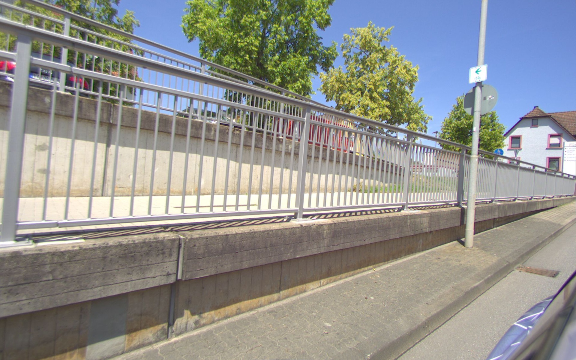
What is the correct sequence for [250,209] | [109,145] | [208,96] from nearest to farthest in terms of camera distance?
[208,96] < [250,209] < [109,145]

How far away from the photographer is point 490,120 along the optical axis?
26.1 meters

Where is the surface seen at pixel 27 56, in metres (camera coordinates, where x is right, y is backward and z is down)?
(-1.56, -1.81, -0.70)

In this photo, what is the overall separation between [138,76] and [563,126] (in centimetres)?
4905

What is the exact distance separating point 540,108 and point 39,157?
50319 millimetres

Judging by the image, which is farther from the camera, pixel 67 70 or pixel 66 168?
pixel 66 168

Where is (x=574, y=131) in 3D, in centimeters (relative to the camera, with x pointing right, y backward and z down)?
(3453, -3541, -512)

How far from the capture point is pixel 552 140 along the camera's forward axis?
3687cm

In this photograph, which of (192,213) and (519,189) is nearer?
(192,213)

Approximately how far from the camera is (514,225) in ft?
26.9

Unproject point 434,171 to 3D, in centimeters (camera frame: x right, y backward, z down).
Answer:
(283, -559, -9)

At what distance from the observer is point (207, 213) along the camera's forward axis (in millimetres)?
3678

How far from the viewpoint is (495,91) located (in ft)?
18.6

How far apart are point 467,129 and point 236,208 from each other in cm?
2969

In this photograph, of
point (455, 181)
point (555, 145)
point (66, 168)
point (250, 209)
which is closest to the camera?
point (250, 209)

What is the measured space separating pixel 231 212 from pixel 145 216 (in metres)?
1.03

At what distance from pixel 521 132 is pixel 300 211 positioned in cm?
4706

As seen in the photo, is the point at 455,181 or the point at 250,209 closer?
the point at 250,209

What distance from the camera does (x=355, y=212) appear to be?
4291mm

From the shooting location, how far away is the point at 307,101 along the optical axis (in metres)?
3.28

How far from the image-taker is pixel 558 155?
36315mm

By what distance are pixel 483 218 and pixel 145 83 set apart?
7.51 metres

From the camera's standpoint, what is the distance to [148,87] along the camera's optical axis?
2.25 meters
